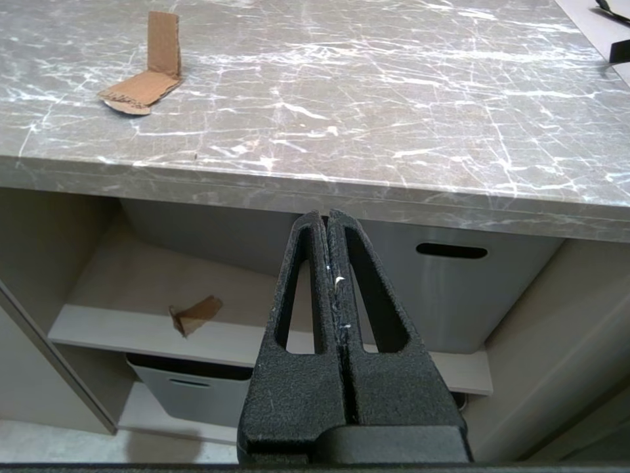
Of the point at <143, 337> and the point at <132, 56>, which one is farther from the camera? The point at <143, 337> is further.
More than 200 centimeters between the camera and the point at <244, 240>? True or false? false
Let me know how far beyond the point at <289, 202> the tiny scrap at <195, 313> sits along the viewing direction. Approximately 37.7 centimeters.
